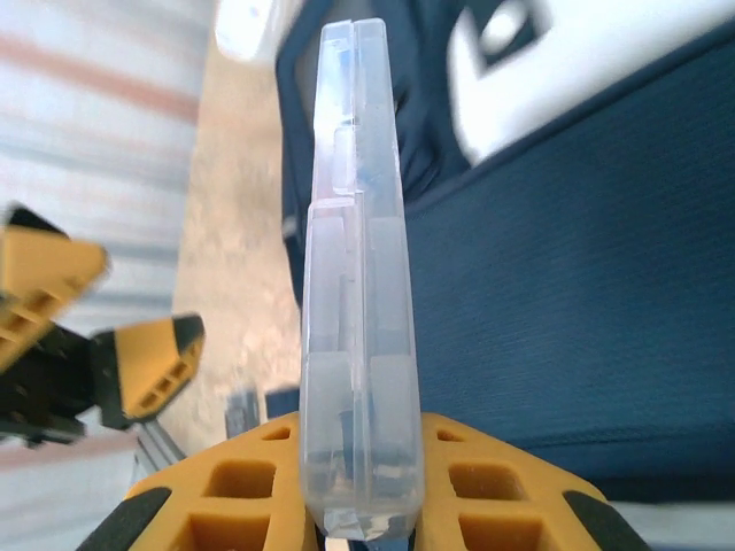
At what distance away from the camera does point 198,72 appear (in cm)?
67.3

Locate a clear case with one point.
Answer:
(353, 287)

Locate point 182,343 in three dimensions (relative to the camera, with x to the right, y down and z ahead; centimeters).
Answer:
(-10.2, 3.8, 24.3)

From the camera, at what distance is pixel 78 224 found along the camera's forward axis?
611mm

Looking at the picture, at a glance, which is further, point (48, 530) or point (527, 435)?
point (48, 530)

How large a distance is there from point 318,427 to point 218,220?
531 mm

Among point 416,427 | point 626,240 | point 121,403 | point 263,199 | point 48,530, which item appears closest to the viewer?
point 416,427

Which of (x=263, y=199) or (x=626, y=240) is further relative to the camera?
(x=263, y=199)

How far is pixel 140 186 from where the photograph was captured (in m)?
0.65

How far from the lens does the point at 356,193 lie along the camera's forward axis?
83 mm

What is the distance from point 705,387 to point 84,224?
0.70 m

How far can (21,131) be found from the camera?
0.56 metres

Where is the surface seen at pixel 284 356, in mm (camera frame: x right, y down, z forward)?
(-79, 76, 417)

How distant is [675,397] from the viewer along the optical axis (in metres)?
0.12

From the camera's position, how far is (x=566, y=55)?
0.463 feet

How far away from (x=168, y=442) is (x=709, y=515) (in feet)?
2.11

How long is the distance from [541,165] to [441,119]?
0.183 feet

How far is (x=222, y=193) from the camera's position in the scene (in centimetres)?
55.2
